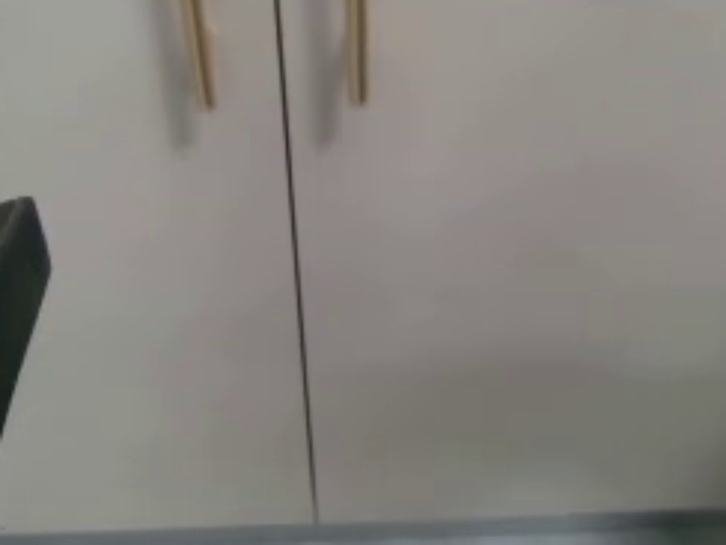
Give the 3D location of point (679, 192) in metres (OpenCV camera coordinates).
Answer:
(0.190, -0.049, 0.594)

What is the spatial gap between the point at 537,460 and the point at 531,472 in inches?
0.69

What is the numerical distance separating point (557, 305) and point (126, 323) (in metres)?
0.285

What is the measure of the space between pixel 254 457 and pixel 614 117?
373 millimetres

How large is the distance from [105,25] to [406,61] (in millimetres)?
155

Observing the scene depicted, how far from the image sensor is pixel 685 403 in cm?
74.0

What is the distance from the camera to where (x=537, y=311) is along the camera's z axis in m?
0.658

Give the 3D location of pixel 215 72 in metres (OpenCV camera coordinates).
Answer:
(-0.078, -0.105, 0.510)

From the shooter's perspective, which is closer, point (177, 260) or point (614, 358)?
point (177, 260)

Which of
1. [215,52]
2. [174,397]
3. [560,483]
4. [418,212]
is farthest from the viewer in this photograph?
[560,483]

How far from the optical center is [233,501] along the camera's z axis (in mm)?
781

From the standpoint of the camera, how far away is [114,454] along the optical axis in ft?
2.381

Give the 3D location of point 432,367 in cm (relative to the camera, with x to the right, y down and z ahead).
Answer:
(4.8, 6.7, 68.8)

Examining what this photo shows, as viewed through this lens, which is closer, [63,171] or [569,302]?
[63,171]

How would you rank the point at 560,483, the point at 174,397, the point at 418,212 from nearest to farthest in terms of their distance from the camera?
the point at 418,212 < the point at 174,397 < the point at 560,483

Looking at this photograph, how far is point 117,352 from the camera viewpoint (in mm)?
652

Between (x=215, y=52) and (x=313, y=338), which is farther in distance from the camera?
(x=313, y=338)

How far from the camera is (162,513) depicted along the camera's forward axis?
0.785 m

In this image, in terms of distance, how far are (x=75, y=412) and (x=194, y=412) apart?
0.084 meters

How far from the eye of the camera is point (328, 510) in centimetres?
80.3

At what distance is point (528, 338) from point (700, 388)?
0.495 feet

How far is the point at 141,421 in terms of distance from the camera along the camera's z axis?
0.704 m

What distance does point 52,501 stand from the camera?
0.761 metres
